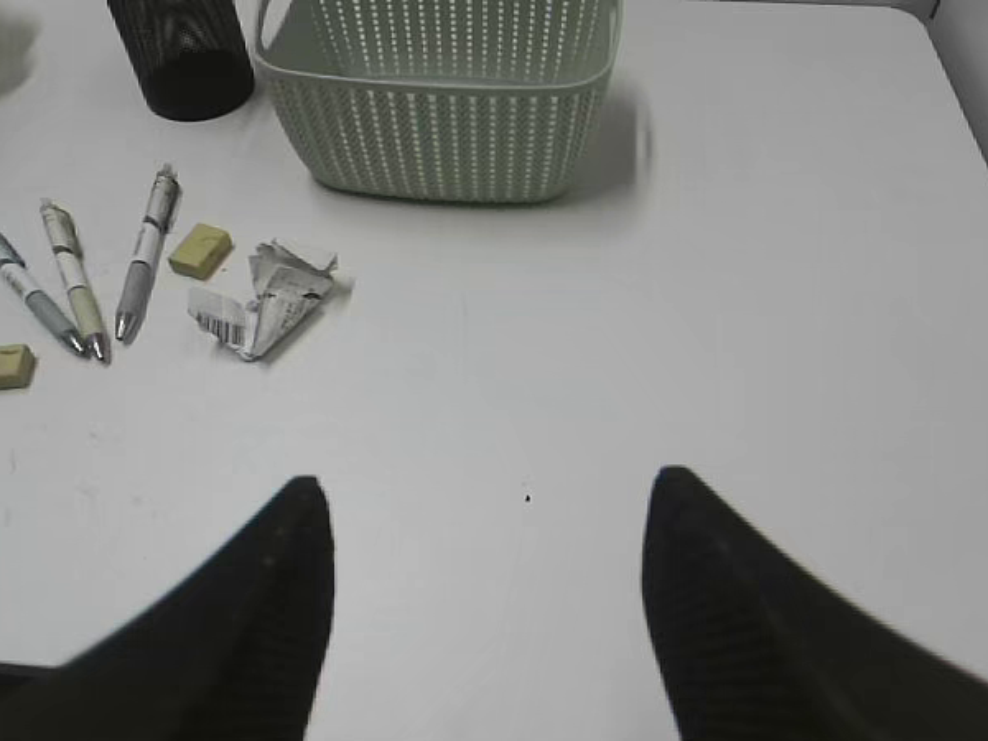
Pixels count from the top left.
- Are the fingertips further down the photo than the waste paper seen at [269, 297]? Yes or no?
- yes
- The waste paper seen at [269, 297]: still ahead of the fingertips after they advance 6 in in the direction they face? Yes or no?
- yes
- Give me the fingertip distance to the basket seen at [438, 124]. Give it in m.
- 0.363 m
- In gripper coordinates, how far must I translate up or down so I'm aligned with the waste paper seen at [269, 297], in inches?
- down by 2.9 in
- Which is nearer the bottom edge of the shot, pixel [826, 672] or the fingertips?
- pixel [826, 672]
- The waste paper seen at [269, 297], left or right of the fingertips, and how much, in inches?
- left by 4.4 in
